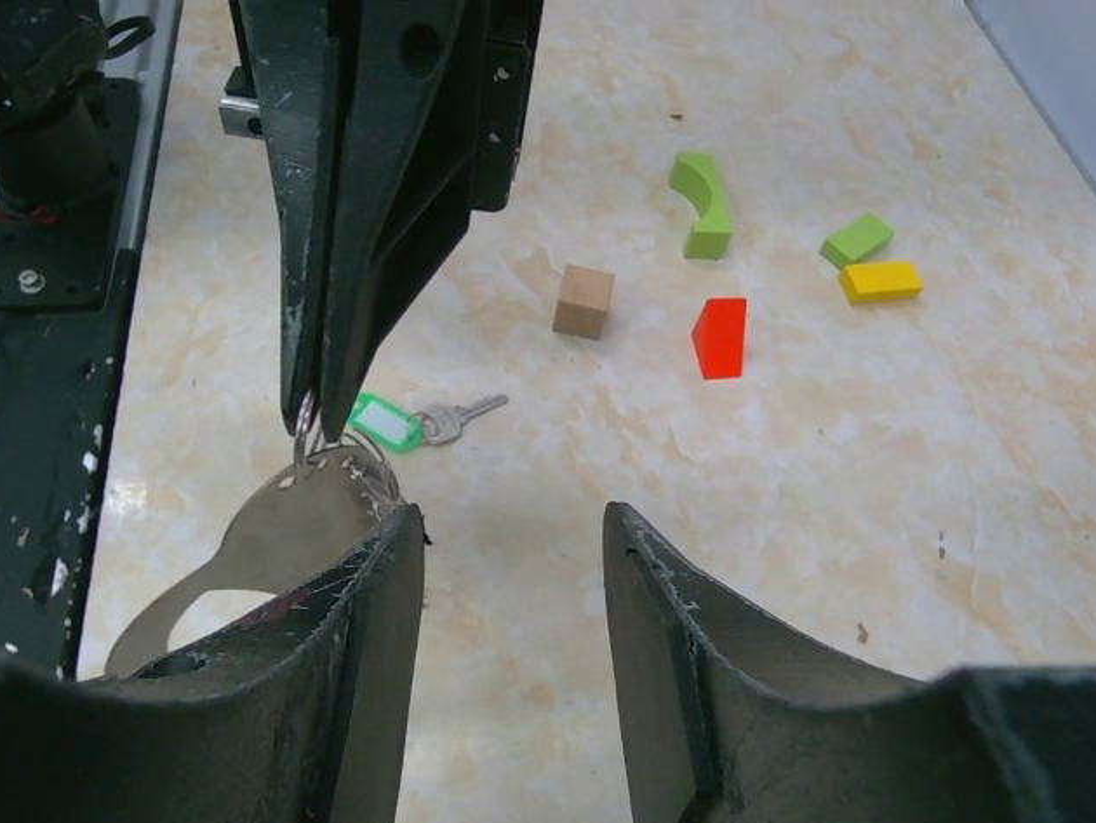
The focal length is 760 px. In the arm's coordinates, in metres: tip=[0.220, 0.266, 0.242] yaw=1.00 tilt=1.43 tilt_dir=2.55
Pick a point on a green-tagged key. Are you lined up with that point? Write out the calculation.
Green-tagged key: pixel (394, 427)
Spot straight below the gripper: (452, 732)
Offset right in the picture: about -0.041 m
Offset up in the picture: about 0.157 m
Picture right, in the arm's axes = (cos(yaw), sin(yaw)) = (cos(1.00), sin(1.00)) = (0.540, 0.841)
Picture up, in the arm's axes = (-sin(yaw), cos(yaw)) = (-0.841, 0.540)
Move = offset right * picture right + offset up * picture up = -0.041 * (0.540, 0.841) + 0.157 * (-0.841, 0.540) = (-0.154, 0.050) m
New position = tip + move = (0.220, 0.266) + (-0.154, 0.050) = (0.066, 0.316) m
Distance to move = sqrt((-0.154)^2 + 0.050^2) = 0.162 m
Lined up (within 0.02 m)? 0.162 >= 0.02, so no
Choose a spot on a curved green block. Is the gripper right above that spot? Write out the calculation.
Curved green block: pixel (695, 181)
Spot straight below the gripper: (452, 732)
Offset right in the picture: about 0.146 m
Offset up in the picture: about 0.354 m
Picture right, in the arm's axes = (cos(yaw), sin(yaw)) = (cos(1.00), sin(1.00)) = (0.540, 0.841)
Picture up, in the arm's axes = (-sin(yaw), cos(yaw)) = (-0.841, 0.540)
Move = offset right * picture right + offset up * picture up = 0.146 * (0.540, 0.841) + 0.354 * (-0.841, 0.540) = (-0.219, 0.314) m
New position = tip + move = (0.220, 0.266) + (-0.219, 0.314) = (0.001, 0.580) m
Distance to move = sqrt((-0.219)^2 + 0.314^2) = 0.383 m
Lined up (within 0.02 m)? 0.383 >= 0.02, so no
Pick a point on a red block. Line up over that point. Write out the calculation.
Red block: pixel (721, 321)
Spot straight below the gripper: (452, 732)
Offset right in the picture: about 0.145 m
Offset up in the picture: about 0.226 m
Picture right, in the arm's axes = (cos(yaw), sin(yaw)) = (cos(1.00), sin(1.00)) = (0.540, 0.841)
Picture up, in the arm's axes = (-sin(yaw), cos(yaw)) = (-0.841, 0.540)
Move = offset right * picture right + offset up * picture up = 0.145 * (0.540, 0.841) + 0.226 * (-0.841, 0.540) = (-0.112, 0.244) m
New position = tip + move = (0.220, 0.266) + (-0.112, 0.244) = (0.108, 0.510) m
Distance to move = sqrt((-0.112)^2 + 0.244^2) = 0.268 m
Lined up already (within 0.02 m)? 0.268 >= 0.02, so no
